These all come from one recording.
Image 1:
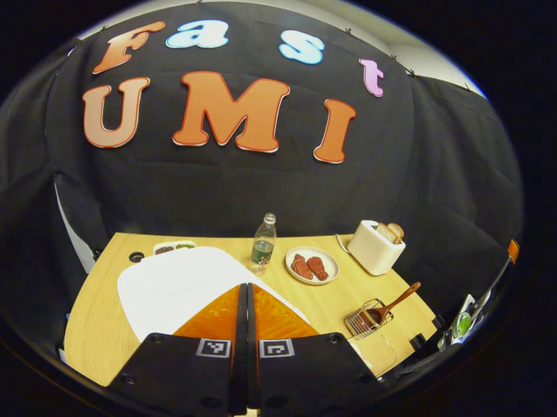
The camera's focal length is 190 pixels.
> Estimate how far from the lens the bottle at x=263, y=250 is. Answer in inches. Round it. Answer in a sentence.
The picture puts the bottle at x=263, y=250 at a depth of 19 inches.
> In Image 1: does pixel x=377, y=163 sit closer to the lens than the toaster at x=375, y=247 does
no
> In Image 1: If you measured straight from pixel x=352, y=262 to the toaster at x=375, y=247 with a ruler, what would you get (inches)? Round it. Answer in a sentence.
The straight-line distance between pixel x=352, y=262 and the toaster at x=375, y=247 is 5 inches.
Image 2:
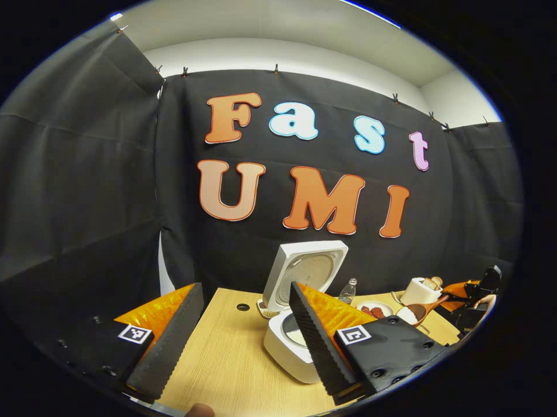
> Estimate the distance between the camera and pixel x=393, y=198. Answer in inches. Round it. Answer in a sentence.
From the look of it, pixel x=393, y=198 is 32 inches from the camera.
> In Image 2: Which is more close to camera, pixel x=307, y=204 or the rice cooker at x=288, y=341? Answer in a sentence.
Measured from the camera, the closer of pixel x=307, y=204 and the rice cooker at x=288, y=341 is the rice cooker at x=288, y=341.
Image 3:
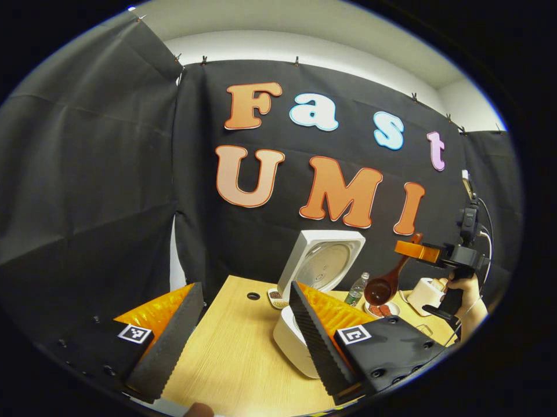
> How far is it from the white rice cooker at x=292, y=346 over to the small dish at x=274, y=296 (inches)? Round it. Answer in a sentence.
The distance of the white rice cooker at x=292, y=346 from the small dish at x=274, y=296 is about 14 inches.
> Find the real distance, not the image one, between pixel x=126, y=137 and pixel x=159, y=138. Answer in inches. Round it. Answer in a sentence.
The distance separating pixel x=126, y=137 and pixel x=159, y=138 is roughly 9 inches.
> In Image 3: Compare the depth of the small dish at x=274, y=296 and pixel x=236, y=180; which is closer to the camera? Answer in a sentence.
The small dish at x=274, y=296 and pixel x=236, y=180 differ in depth, and the closer of them is the small dish at x=274, y=296.
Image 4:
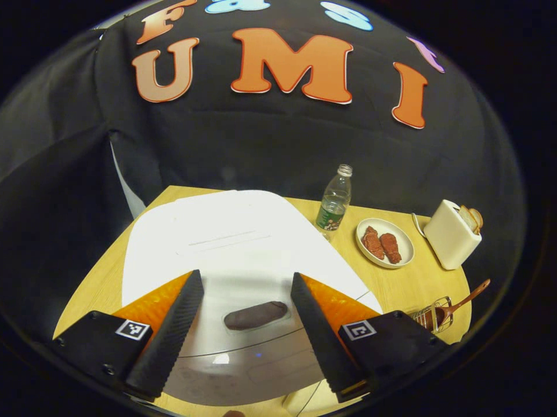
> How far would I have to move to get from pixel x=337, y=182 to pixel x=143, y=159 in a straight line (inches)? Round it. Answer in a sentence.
The direct distance between pixel x=337, y=182 and pixel x=143, y=159 works out to 33 inches.
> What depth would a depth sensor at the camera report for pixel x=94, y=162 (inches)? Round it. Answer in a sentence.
The distance from the camera to pixel x=94, y=162 is 18 inches.
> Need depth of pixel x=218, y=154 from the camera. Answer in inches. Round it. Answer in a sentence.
The z-distance from the camera to pixel x=218, y=154 is 23 inches.
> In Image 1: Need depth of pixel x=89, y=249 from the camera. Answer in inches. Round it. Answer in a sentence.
In camera coordinates, pixel x=89, y=249 has a depth of 23 inches.
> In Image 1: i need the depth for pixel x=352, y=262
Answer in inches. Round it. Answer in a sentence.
Seen from the camera, pixel x=352, y=262 lies at a depth of 26 inches.
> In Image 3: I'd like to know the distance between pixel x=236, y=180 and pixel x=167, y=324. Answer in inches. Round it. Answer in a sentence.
Pixel x=236, y=180 and pixel x=167, y=324 are 31 inches apart.
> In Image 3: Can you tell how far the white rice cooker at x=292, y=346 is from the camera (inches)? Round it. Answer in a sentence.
The range from the camera to the white rice cooker at x=292, y=346 is 13 inches.
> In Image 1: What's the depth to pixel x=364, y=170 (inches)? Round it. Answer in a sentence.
The distance between the lens and pixel x=364, y=170 is 30 inches.
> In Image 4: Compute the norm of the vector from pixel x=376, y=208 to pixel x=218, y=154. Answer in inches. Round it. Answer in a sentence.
Pixel x=218, y=154 lies at a distance from pixel x=376, y=208 of about 25 inches.
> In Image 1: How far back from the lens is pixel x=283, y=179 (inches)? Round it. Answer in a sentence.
The distance between the lens and pixel x=283, y=179 is 26 inches.
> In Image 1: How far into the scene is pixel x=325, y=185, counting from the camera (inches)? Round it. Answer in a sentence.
Measured from the camera, pixel x=325, y=185 is 29 inches away.
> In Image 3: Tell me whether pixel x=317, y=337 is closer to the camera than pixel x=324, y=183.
yes
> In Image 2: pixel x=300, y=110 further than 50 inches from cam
no
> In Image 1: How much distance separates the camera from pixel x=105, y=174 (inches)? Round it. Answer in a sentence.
From where the picture was taken, pixel x=105, y=174 is about 18 inches away.
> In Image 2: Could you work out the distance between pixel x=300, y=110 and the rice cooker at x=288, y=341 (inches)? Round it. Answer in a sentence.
The real-world distance between pixel x=300, y=110 and the rice cooker at x=288, y=341 is approximately 39 inches.
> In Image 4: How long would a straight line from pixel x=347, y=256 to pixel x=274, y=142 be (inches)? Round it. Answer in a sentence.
As the crow flies, pixel x=347, y=256 to pixel x=274, y=142 is 17 inches.
